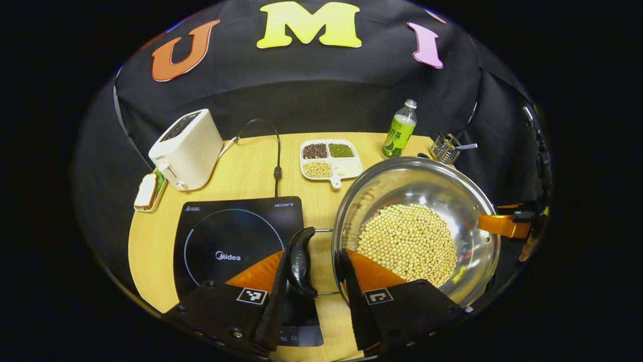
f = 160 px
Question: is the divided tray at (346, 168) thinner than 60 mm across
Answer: No

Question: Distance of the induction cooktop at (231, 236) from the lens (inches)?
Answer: It's about 8.5 in away.

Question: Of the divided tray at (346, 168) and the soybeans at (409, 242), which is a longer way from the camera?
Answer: the divided tray

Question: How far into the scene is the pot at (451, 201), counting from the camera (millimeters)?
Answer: Around 209 mm.

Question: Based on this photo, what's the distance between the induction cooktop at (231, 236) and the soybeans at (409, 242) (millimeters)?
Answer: They're about 273 mm apart.

